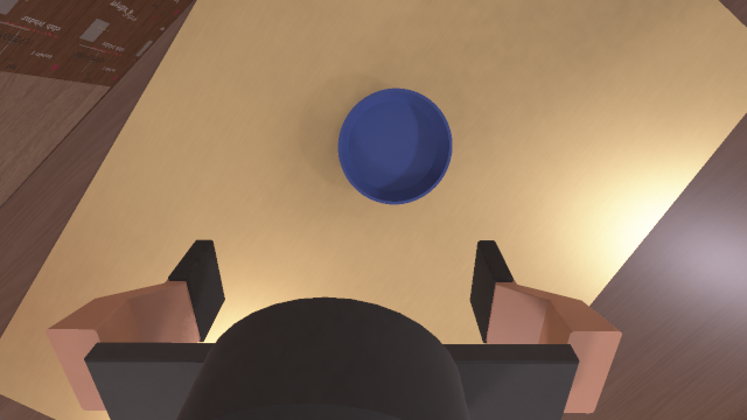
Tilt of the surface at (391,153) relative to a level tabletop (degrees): 0
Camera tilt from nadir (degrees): 13
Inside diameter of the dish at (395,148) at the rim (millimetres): 77
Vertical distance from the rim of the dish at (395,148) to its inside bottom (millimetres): 14
